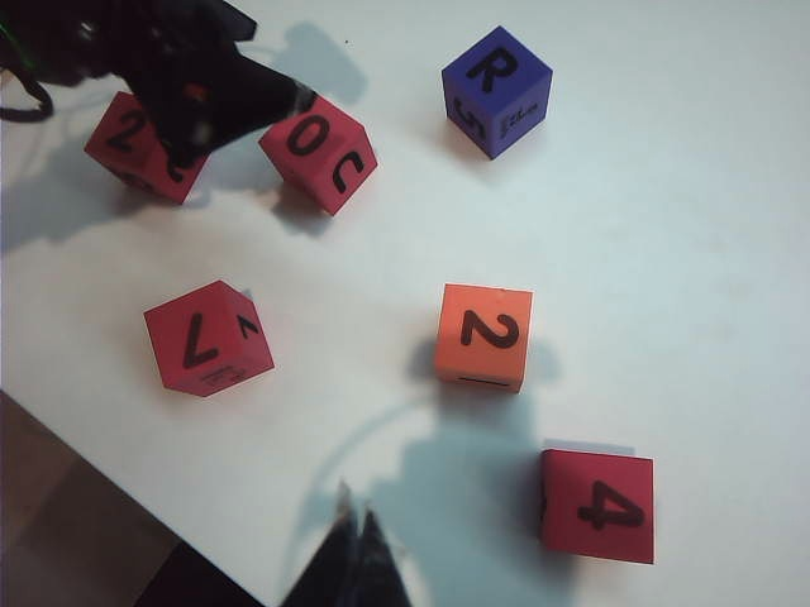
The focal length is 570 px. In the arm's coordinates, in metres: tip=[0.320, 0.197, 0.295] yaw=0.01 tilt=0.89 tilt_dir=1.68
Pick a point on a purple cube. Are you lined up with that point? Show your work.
Purple cube: at (496, 85)
Where the gripper would land, going straight down: (453, 511)
Error right in the image ≈ 0.032 m
Error up in the image ≈ 0.254 m
Image right, in the arm's axes = (cos(yaw), sin(yaw)) = (cos(0.01), sin(0.01)) = (1.000, 0.010)
Image up, in the arm's axes = (-sin(yaw), cos(yaw)) = (-0.010, 1.000)
Move = error right × image right + error up × image up = 0.032 × (1.000, 0.010) + 0.254 × (-0.010, 1.000) = (0.029, 0.254) m
Target = tip + move = (0.320, 0.197) + (0.029, 0.254) = (0.349, 0.451) m
Length of the move = √(0.029² + 0.254²) = 0.256 m
Lined up (within 0.02 m)? 0.256 ≥ 0.02, so no
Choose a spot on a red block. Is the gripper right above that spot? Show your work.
Red block: at (206, 335)
Where the gripper would land, going straight down: (453, 511)
Error right in the image ≈ -0.142 m
Error up in the image ≈ 0.094 m
Image right, in the arm's axes = (cos(yaw), sin(yaw)) = (cos(0.01), sin(0.01)) = (1.000, 0.010)
Image up, in the arm's axes = (-sin(yaw), cos(yaw)) = (-0.010, 1.000)
Move = error right × image right + error up × image up = -0.142 × (1.000, 0.010) + 0.094 × (-0.010, 1.000) = (-0.143, 0.093) m
Target = tip + move = (0.320, 0.197) + (-0.143, 0.093) = (0.177, 0.290) m
Length of the move = √((-0.143)² + 0.093²) = 0.171 m
Lined up (within 0.02 m)? 0.171 ≥ 0.02, so no
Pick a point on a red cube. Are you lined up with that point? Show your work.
Red cube: at (124, 144)
Where the gripper would land, going straight down: (453, 511)
Error right in the image ≈ -0.216 m
Error up in the image ≈ 0.225 m
Image right, in the arm's axes = (cos(yaw), sin(yaw)) = (cos(0.01), sin(0.01)) = (1.000, 0.010)
Image up, in the arm's axes = (-sin(yaw), cos(yaw)) = (-0.010, 1.000)
Move = error right × image right + error up × image up = -0.216 × (1.000, 0.010) + 0.225 × (-0.010, 1.000) = (-0.218, 0.223) m
Target = tip + move = (0.320, 0.197) + (-0.218, 0.223) = (0.102, 0.420) m
Length of the move = √((-0.218)² + 0.223²) = 0.312 m
Lined up (within 0.02 m)? 0.312 ≥ 0.02, so no
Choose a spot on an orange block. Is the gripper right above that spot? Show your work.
Orange block: at (482, 342)
Where the gripper would land, going straight down: (453, 511)
Error right in the image ≈ 0.020 m
Error up in the image ≈ 0.089 m
Image right, in the arm's axes = (cos(yaw), sin(yaw)) = (cos(0.01), sin(0.01)) = (1.000, 0.010)
Image up, in the arm's axes = (-sin(yaw), cos(yaw)) = (-0.010, 1.000)
Move = error right × image right + error up × image up = 0.020 × (1.000, 0.010) + 0.089 × (-0.010, 1.000) = (0.019, 0.089) m
Target = tip + move = (0.320, 0.197) + (0.019, 0.089) = (0.339, 0.286) m
Length of the move = √(0.019² + 0.089²) = 0.091 m
Lined up (within 0.02 m)? 0.091 ≥ 0.02, so no
